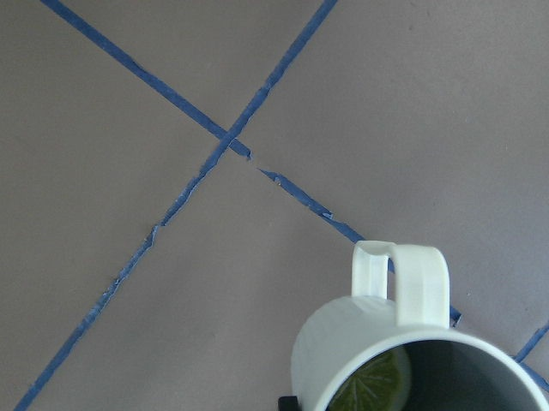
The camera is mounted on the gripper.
Prompt: What is the distance between the camera and the spot at pixel [363, 97]?
1) 186 millimetres 2) 376 millimetres
Response: 2

Prompt: Looking at this photo, what's the depth of the spot at pixel [303, 304]?
1) 867 millimetres 2) 590 millimetres 3) 274 millimetres 4) 402 millimetres
Response: 4

Prompt: In this picture, how far from the camera is the spot at pixel [84, 378]?
1) 262 millimetres 2) 391 millimetres 3) 869 millimetres 4) 583 millimetres
Response: 2

Prompt: depth from camera for the spot at pixel [57, 16]
1) 340 millimetres 2) 41 millimetres 3) 168 millimetres 4) 83 millimetres
Response: 1

